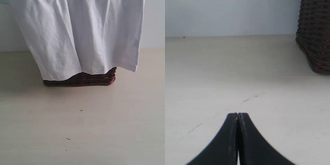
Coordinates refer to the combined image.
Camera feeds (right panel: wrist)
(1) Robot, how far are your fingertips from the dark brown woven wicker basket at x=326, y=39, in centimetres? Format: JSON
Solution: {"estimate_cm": 36}
